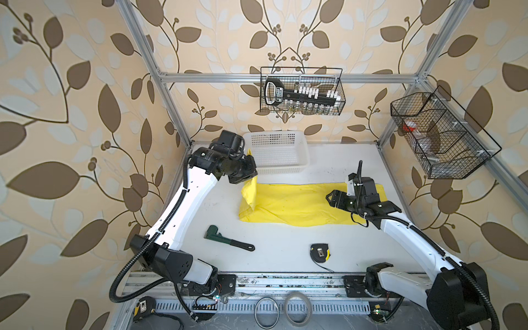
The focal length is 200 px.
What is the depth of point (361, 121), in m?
1.144
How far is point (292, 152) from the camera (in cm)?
119.0
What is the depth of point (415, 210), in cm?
100.4
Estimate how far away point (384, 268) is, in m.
0.655
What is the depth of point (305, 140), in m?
1.106
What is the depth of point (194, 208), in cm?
44.1
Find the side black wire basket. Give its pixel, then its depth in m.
(435, 127), 0.817 m
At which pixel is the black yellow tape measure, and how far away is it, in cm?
(320, 253), 80.4 cm
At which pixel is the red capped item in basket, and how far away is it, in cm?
(409, 126), 82.4 cm
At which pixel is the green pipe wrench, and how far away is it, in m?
(212, 233), 0.867 m
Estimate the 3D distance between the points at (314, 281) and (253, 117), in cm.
83.2
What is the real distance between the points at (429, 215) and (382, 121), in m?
0.534
